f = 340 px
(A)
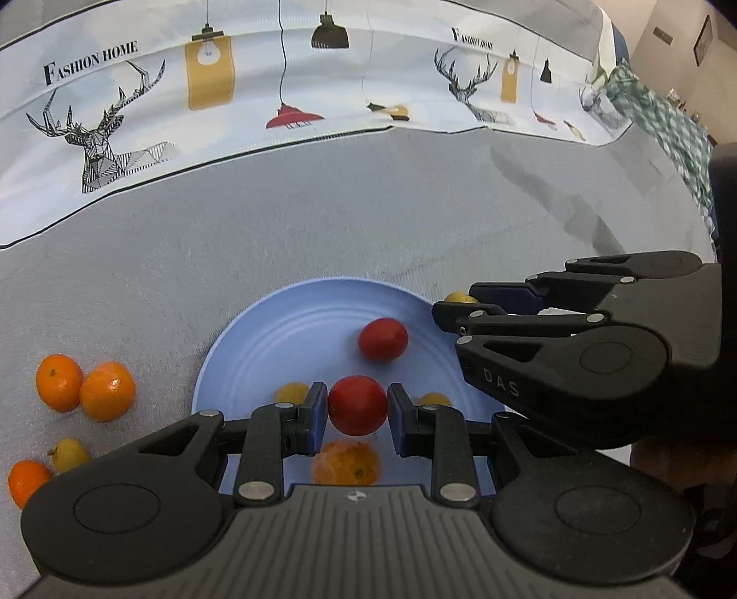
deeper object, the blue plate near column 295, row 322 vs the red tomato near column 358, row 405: blue plate
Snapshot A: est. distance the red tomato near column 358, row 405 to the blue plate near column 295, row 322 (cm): 11
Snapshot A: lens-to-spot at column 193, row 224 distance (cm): 28
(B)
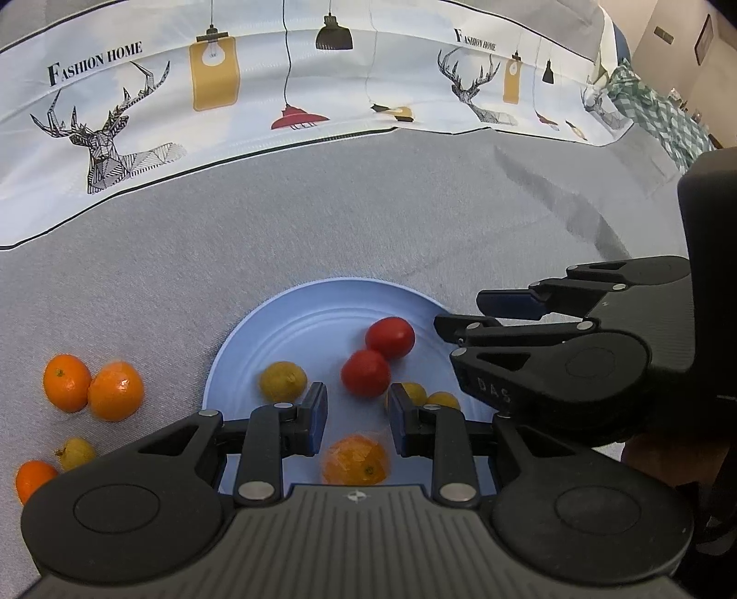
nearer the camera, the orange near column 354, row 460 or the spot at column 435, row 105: orange near column 354, row 460
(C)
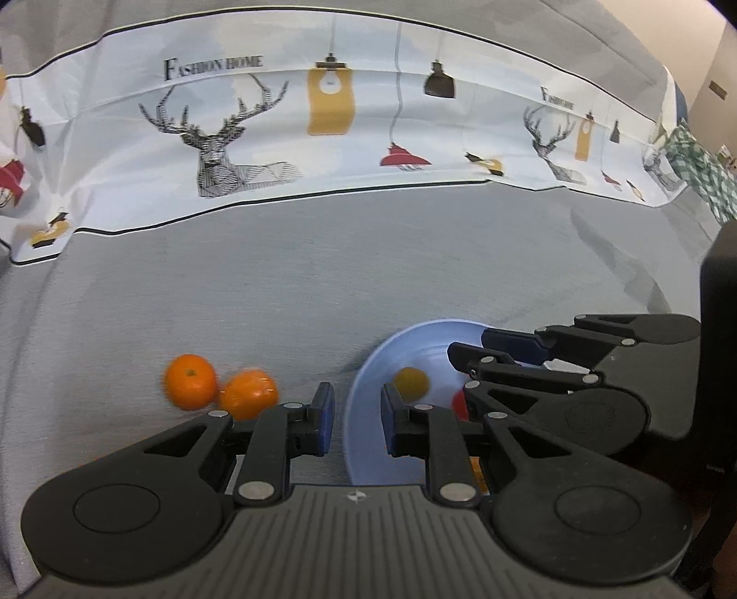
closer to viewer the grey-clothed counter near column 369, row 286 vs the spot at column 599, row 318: spot at column 599, row 318
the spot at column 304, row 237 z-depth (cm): 34
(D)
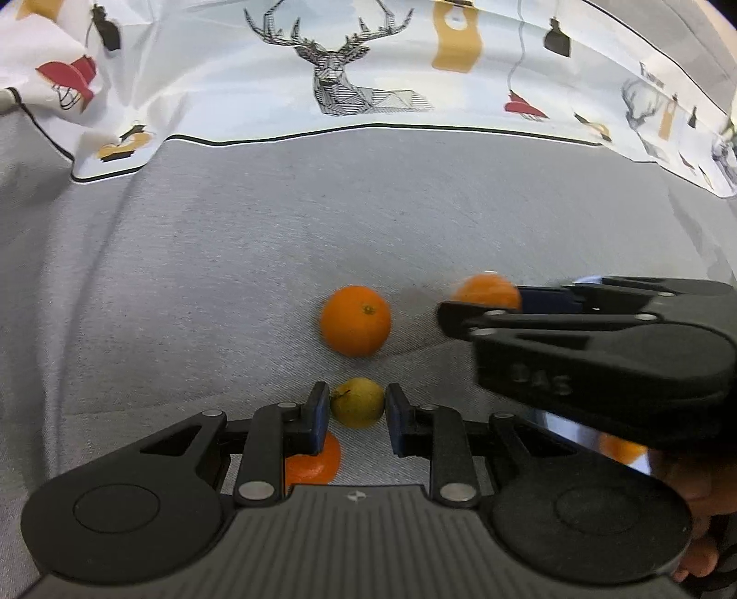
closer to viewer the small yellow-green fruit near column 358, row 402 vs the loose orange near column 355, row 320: small yellow-green fruit
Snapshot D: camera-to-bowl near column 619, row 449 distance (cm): 17
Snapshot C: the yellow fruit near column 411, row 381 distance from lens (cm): 25
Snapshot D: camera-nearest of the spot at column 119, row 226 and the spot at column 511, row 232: spot at column 119, row 226
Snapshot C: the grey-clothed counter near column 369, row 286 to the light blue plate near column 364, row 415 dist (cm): 13
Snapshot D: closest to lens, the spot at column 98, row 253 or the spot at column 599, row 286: spot at column 599, row 286
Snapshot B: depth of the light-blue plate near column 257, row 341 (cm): 22
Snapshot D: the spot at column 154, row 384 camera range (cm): 17
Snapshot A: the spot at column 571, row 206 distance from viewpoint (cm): 41
